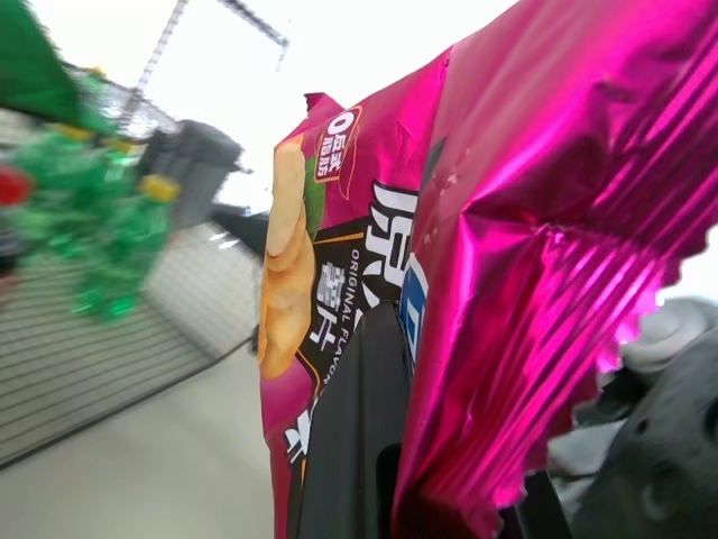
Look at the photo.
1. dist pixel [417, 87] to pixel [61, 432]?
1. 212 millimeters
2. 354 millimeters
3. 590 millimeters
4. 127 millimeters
2
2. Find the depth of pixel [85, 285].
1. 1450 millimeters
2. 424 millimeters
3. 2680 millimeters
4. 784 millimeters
2
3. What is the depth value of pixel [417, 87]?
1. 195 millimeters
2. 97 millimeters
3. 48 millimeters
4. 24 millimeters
2
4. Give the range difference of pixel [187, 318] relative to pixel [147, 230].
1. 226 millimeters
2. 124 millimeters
2
